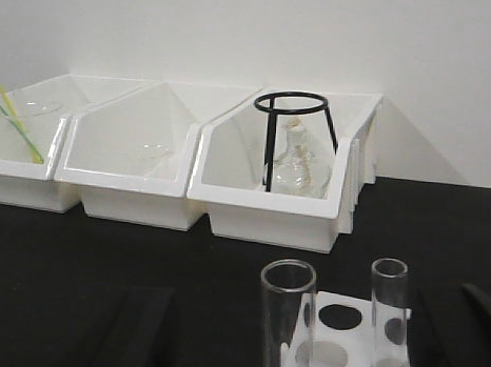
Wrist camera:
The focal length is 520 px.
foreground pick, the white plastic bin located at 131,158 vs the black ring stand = The black ring stand.
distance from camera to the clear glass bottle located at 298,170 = 58.0 cm.
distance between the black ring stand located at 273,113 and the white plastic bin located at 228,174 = 9.2 cm.
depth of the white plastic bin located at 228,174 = 57.3 cm.
